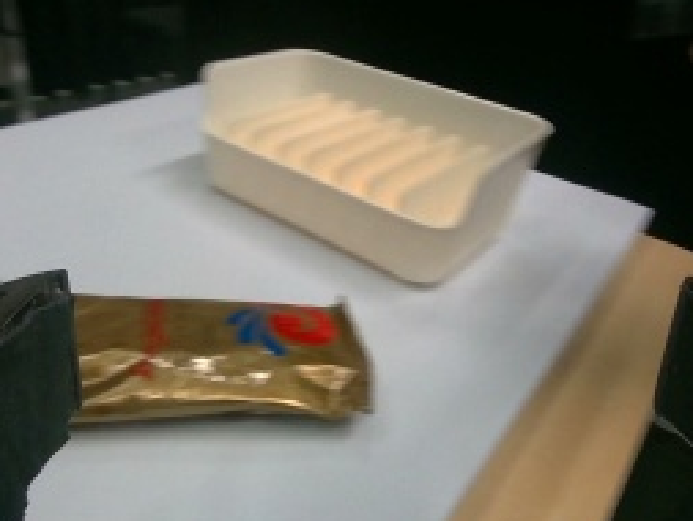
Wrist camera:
**Question:** Find the real distance, not the image one, between pixel <398, 333> and pixel <642, 12>. Use cm. Digits only.
**Answer:** 21.0

**Question:** Find the real distance, not the image one, between pixel <645, 500> and pixel <9, 415>. Use cm. Digits only.
**Answer:** 30.4

**Question:** Find the real distance, not the image one, between pixel <691, 415> and pixel <612, 215>. Use cm. Digits only.
**Answer:** 49.6

**Question:** What is the distance between the camera and pixel <398, 333>, in cm? Digits only.
**Answer:** 35.0

**Question:** Is pixel <406, 64> nearer the camera than pixel <9, 415> is? True or false?
**Answer:** False.

**Question:** How far from the camera would you say pixel <691, 415> is, in cm? Digits only.
**Answer:** 8.2

**Question:** So is pixel <642, 12> further from the camera than 10cm, would you say? True or false?
**Answer:** True.

**Question:** Does pixel <645, 500> lie beyond 60cm of the camera? True or false?
**Answer:** False.

